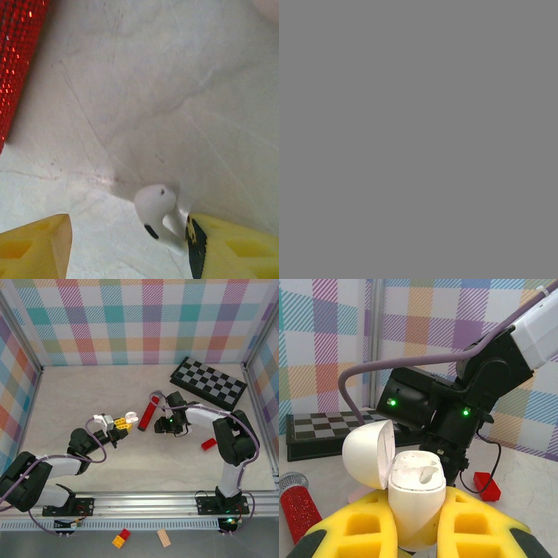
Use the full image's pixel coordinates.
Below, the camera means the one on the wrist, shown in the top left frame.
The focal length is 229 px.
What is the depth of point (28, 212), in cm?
13.6
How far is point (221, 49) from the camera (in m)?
0.074
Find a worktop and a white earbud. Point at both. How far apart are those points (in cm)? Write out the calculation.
Worktop: at (185, 93), depth ≈ 8.2 cm
White earbud: at (157, 210), depth ≈ 8.6 cm
Difference in the image plane ≈ 4.5 cm
Depth difference = 8.6 - 8.2 = 0.4 cm
Distance = √(difference in the image plane² + depth difference²) = √(4.5² + 0.4²) = 4.5 cm
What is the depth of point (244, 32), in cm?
7.0
